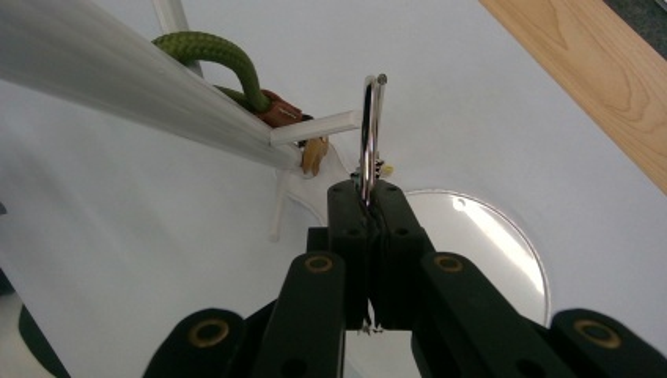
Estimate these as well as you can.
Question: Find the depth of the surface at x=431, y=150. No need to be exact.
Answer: roughly 280 millimetres

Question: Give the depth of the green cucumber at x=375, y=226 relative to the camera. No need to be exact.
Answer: green cucumber not found

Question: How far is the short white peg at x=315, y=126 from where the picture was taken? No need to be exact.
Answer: roughly 136 millimetres

